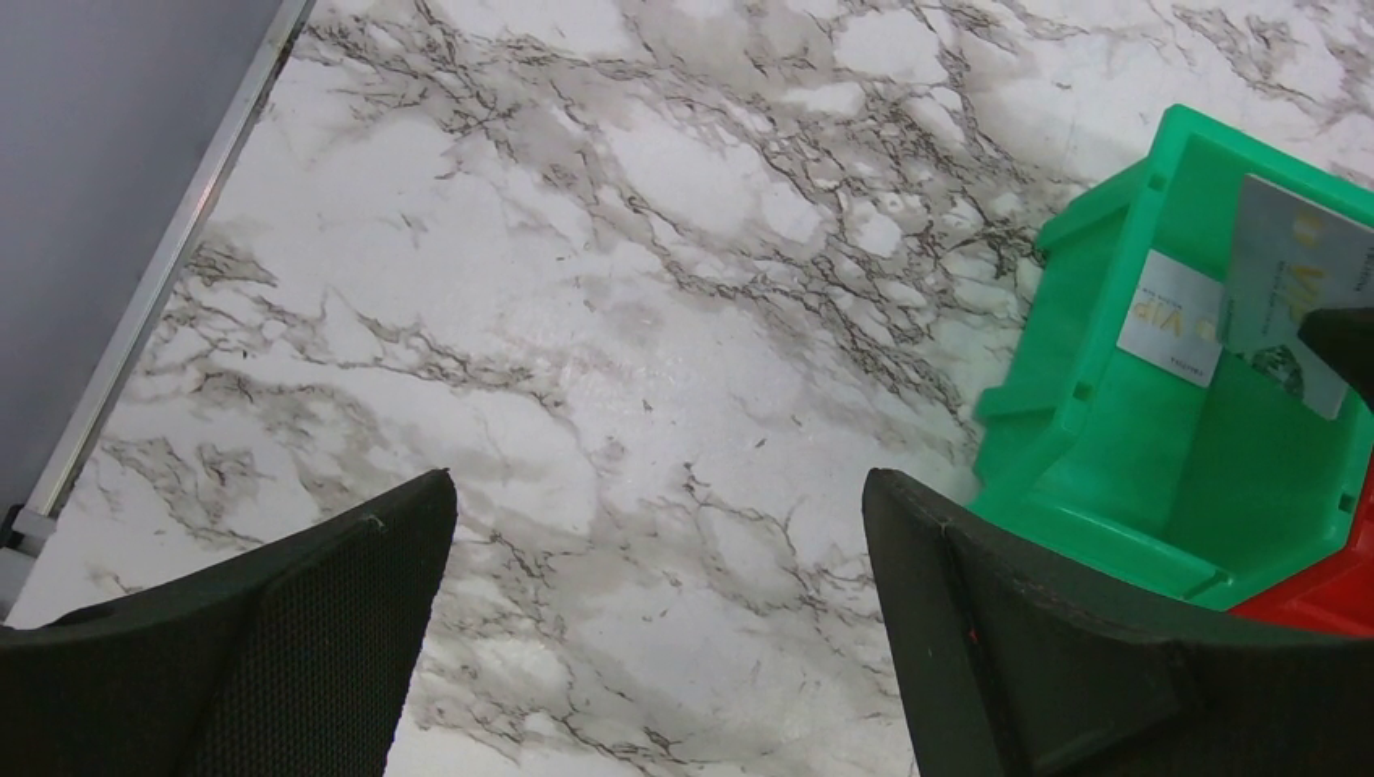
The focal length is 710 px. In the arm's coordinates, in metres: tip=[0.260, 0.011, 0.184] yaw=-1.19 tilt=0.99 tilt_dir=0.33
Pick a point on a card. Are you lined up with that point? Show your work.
Card: pixel (1165, 335)
Going straight down, the gripper lands at: (643, 482)
Offset right in the picture ≈ 0.258 m
Offset up in the picture ≈ 0.070 m
Picture right, in the arm's axes = (cos(yaw), sin(yaw)) = (cos(-1.19), sin(-1.19)) = (0.372, -0.928)
Picture up, in the arm's axes = (-sin(yaw), cos(yaw)) = (0.928, 0.372)
Move = offset right · picture right + offset up · picture up = 0.258 · (0.372, -0.928) + 0.070 · (0.928, 0.372) = (0.161, -0.213) m
Goal = tip + move = (0.260, 0.011) + (0.161, -0.213) = (0.421, -0.202) m
Distance to move = √(0.161² + (-0.213)²) = 0.267 m
Lined up (within 0.02 m)? 0.267 ≥ 0.02, so no
